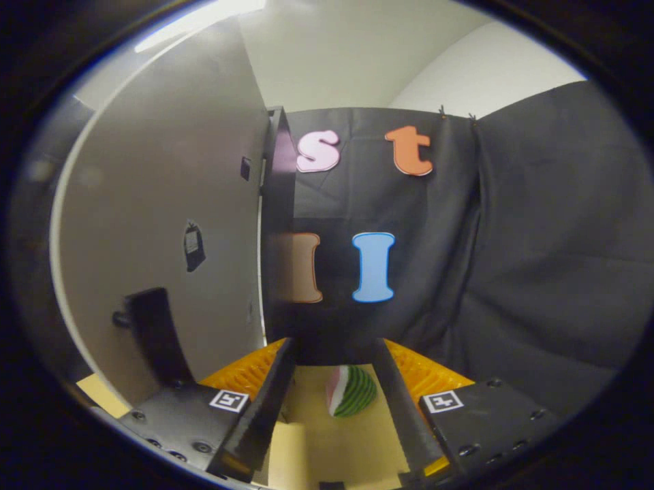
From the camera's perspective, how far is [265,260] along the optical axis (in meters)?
0.411

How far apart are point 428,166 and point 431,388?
3.030 feet

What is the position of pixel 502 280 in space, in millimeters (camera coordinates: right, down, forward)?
(631, 140, 616)

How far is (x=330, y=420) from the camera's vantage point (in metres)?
0.465

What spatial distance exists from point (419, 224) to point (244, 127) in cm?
73.7

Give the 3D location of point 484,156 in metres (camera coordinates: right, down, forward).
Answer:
(0.678, -0.462, 0.725)

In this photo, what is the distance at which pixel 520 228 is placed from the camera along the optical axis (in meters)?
0.554

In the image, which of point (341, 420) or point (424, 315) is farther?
point (424, 315)

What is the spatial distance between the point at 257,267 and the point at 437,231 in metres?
0.684

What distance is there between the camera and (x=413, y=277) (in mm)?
816

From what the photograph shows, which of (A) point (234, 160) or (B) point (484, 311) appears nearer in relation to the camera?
(A) point (234, 160)

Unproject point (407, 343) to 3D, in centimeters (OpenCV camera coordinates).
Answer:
(34.9, 49.5, 84.5)

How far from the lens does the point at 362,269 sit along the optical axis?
848mm

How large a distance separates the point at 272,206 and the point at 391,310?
2.193ft

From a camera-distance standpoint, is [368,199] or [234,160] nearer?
[234,160]

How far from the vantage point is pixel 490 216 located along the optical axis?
2.350 feet

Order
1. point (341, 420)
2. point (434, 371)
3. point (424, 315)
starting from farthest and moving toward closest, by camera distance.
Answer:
point (424, 315)
point (341, 420)
point (434, 371)

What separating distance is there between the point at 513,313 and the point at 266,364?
0.805m

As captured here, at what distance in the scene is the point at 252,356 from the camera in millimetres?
113

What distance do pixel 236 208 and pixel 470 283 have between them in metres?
0.909

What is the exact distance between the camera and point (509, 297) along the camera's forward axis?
1.840 feet

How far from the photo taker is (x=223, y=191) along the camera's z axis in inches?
10.32

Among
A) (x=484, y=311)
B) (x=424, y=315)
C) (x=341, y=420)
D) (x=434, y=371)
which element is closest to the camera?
(x=434, y=371)
